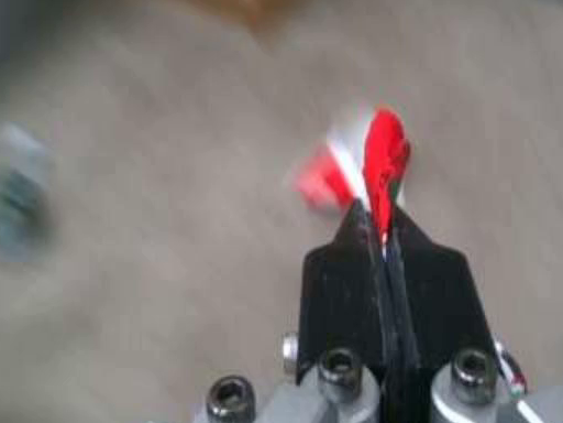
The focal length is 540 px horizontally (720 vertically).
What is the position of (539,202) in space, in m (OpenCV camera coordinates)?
(0.332, -0.010, 0.656)

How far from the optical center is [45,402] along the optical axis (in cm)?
59.6

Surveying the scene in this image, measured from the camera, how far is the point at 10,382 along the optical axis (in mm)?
615

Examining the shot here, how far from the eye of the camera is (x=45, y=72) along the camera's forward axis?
940 millimetres

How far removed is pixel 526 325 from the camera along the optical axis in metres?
0.567

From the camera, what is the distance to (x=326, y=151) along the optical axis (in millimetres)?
700

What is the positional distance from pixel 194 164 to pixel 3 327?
0.276m

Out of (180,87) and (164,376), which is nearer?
(164,376)

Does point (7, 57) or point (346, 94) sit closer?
point (346, 94)

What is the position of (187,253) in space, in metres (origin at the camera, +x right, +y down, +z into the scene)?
(-0.113, 0.040, 0.680)

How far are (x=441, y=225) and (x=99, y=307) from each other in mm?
422

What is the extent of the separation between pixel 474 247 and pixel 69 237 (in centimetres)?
51.4

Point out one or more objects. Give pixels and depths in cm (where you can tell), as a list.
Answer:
- carpet [161,204]: 73.0 cm
- red-and-white wrapper [323,171]: 68.8 cm
- red scrap [385,154]

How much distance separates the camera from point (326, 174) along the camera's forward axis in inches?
27.00

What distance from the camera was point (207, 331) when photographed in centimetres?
61.8

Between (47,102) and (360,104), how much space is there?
1.658 ft

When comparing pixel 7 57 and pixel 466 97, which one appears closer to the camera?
pixel 466 97

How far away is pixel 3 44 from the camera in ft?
3.364
